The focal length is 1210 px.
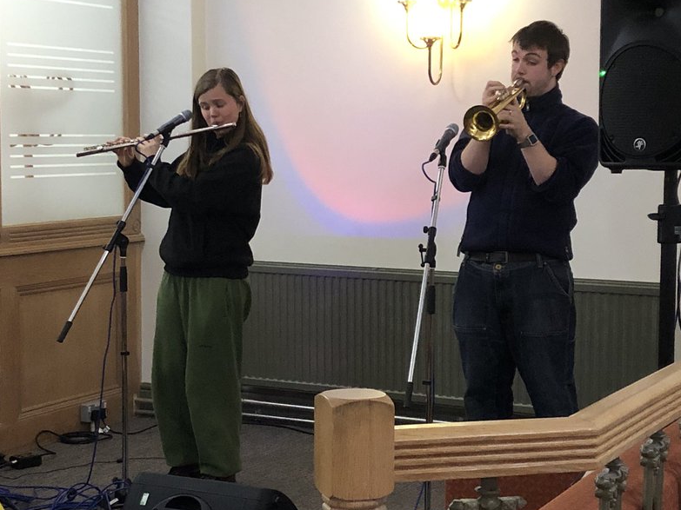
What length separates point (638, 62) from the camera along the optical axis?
8.69 ft

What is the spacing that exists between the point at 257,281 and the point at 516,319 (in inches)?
88.0

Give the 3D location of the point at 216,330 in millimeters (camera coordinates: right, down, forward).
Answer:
(-407, 248, 3968)

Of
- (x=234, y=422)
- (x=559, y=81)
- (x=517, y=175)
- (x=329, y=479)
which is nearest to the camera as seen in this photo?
(x=329, y=479)

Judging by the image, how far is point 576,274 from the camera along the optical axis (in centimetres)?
487

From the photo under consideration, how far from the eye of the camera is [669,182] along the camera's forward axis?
8.91ft

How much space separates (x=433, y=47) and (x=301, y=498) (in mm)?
1955

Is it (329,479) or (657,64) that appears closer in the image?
(329,479)

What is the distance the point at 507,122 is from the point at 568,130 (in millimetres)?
277

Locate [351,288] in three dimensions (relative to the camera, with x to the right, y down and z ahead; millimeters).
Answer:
(49, 145, 5295)

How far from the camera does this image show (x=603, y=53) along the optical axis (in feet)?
8.91

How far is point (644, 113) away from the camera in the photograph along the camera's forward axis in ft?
8.76

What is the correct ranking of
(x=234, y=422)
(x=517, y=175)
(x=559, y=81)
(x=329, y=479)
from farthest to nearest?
(x=559, y=81) > (x=234, y=422) > (x=517, y=175) > (x=329, y=479)

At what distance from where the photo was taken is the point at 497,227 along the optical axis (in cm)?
344

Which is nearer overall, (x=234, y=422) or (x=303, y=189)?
(x=234, y=422)

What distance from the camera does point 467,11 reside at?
5.01 metres

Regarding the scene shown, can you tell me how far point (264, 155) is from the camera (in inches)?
158

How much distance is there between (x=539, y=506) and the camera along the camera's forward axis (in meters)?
2.66

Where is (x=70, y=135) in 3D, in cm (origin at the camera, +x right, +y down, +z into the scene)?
(-117, -52, 531)

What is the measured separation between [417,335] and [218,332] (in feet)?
2.14

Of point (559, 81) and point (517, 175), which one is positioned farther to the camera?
point (559, 81)

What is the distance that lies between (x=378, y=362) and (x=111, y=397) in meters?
1.27

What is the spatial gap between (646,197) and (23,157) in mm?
2541
